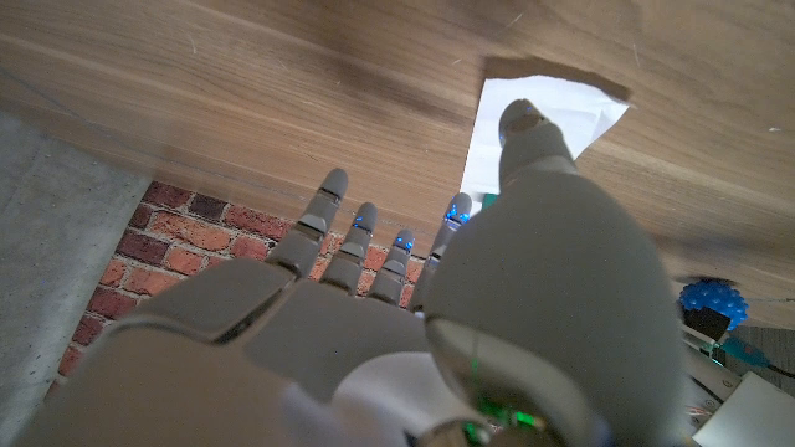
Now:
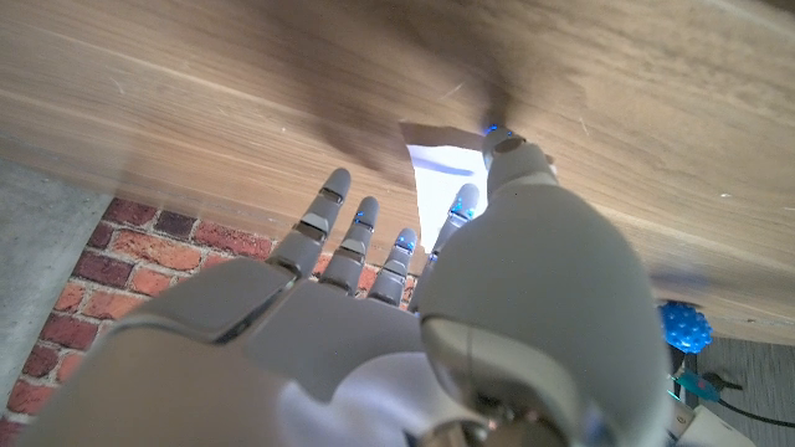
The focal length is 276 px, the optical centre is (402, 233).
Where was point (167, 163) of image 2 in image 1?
[214, 133]
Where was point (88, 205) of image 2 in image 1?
[129, 189]
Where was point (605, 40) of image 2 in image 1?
out of view
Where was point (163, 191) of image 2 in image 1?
[201, 169]
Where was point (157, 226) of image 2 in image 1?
[190, 209]
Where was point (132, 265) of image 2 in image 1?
[168, 244]
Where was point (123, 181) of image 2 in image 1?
[165, 159]
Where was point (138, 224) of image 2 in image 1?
[174, 206]
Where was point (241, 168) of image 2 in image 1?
[286, 133]
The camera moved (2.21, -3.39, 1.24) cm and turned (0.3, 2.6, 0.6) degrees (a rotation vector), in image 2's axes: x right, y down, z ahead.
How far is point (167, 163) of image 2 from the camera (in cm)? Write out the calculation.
Same point in image 1: (214, 133)
Lens distortion: small, but non-square pixels can throw off triangulation
Depth by eye ≈ 30.8 cm
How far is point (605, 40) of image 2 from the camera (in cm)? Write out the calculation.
Same point in image 1: out of view, so can't triangulate
Depth by eye ≈ 8.8 cm
